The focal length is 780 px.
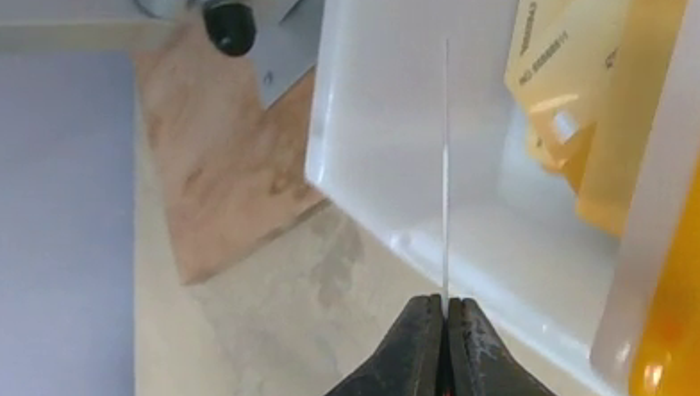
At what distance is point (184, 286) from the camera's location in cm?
55.1

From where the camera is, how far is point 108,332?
73.1 centimetres

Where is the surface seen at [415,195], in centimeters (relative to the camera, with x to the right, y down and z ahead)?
(2.2, -0.1, 25.4)

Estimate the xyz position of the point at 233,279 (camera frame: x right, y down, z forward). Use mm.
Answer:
(-72, 51, 508)

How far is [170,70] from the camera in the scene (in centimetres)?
52.6

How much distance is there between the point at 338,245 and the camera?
0.401m

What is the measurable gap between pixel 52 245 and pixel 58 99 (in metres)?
0.123

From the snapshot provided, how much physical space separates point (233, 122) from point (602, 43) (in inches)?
10.82

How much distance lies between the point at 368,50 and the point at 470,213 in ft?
0.233

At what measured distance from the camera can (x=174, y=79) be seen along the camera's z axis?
0.523m

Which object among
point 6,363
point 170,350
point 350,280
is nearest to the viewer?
point 350,280

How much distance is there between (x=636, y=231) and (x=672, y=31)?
0.085 meters

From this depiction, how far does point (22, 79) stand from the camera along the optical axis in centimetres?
62.5

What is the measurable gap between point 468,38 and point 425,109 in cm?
2.7

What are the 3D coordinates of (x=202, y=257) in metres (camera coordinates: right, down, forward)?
(-0.092, 0.038, 0.514)

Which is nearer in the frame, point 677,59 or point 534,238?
point 677,59

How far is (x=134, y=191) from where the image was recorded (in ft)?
2.301

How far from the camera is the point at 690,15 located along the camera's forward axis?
0.129 meters

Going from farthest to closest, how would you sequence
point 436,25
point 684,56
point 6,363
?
point 6,363 > point 436,25 > point 684,56

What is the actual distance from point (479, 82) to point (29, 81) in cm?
47.5

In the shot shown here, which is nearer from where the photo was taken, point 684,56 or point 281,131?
point 684,56

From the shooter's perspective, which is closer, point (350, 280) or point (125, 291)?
point (350, 280)

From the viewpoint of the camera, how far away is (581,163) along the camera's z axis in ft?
0.771
